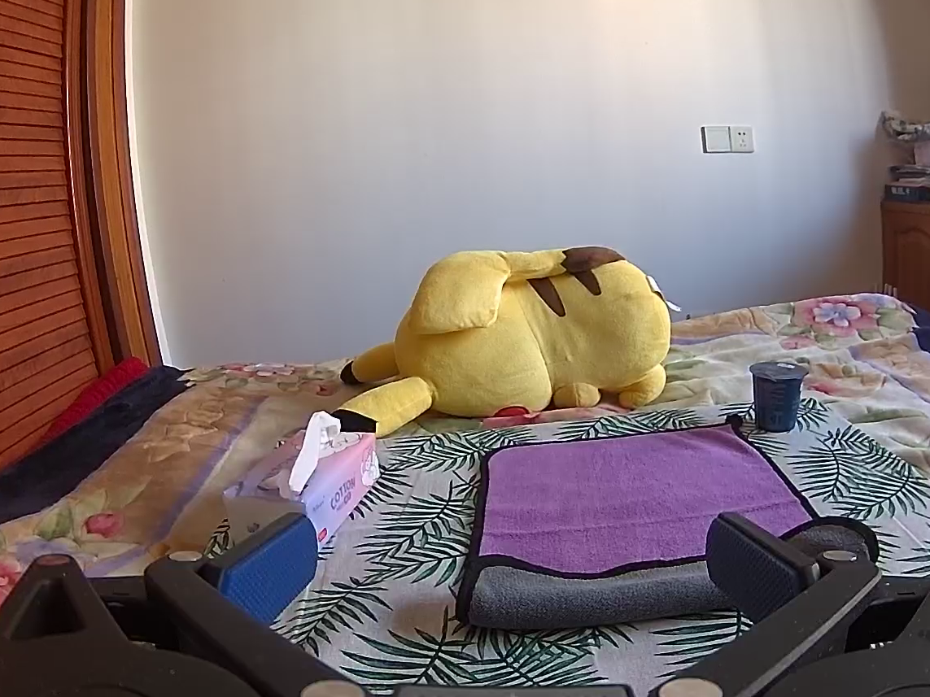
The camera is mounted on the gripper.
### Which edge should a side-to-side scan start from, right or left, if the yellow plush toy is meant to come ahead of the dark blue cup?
Left.

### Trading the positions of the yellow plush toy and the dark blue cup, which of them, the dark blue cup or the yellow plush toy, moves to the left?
The dark blue cup.

